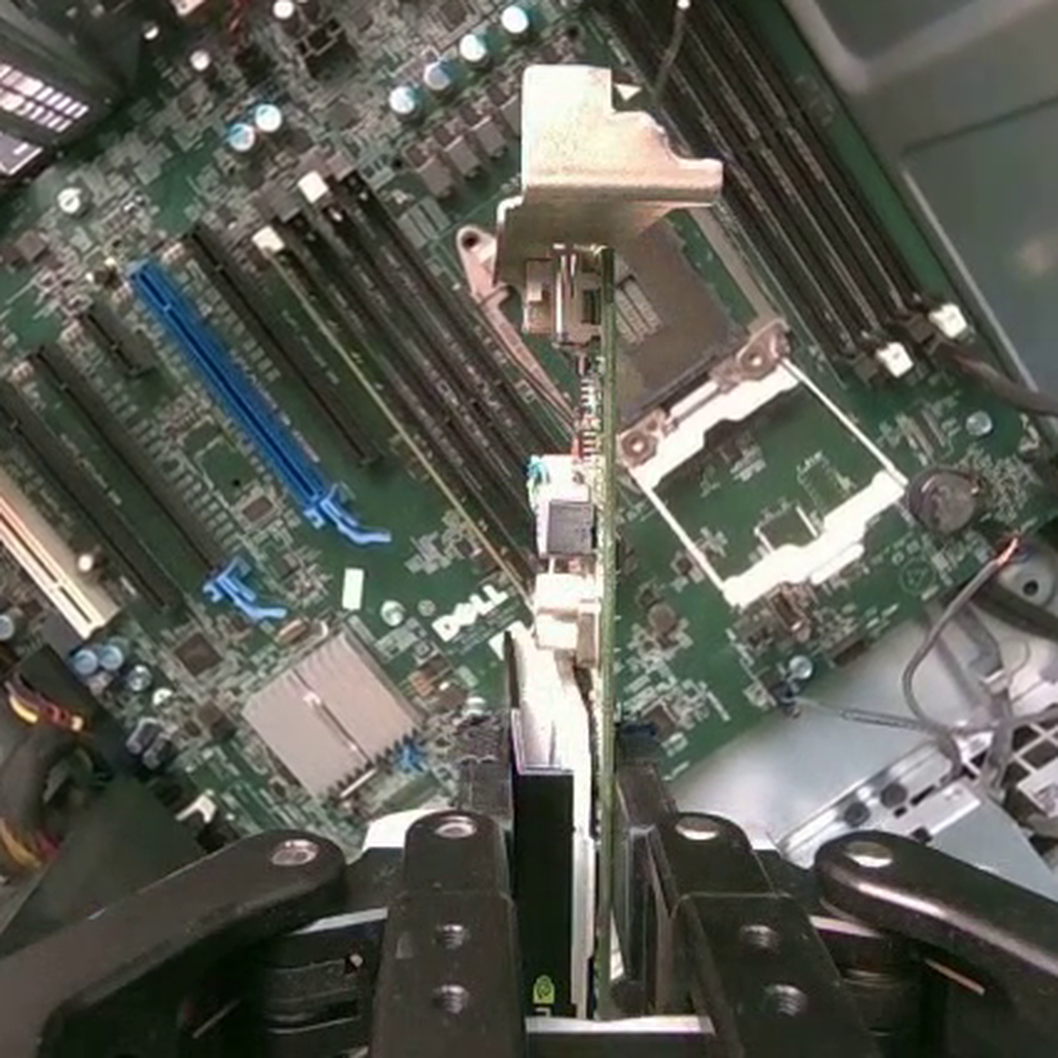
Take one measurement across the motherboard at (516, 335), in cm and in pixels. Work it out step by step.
True span ≈ 31.8 cm
Endpoints: (20, 652), (849, 124)
Apparent span = √((849 - 20)² + (652 - 124)²) = 983 px
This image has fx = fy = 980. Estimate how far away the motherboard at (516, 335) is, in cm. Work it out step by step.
Depth = focal length × true span / apparent span = 980 × 31.8 / 983 = 31.7 cm
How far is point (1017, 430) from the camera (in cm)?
32.6
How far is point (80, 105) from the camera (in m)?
0.28
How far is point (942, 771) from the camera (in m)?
0.35
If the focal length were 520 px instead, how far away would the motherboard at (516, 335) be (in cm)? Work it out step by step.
Depth = focal length × true span / apparent span = 520 × 31.8 / 983 = 16.8 cm
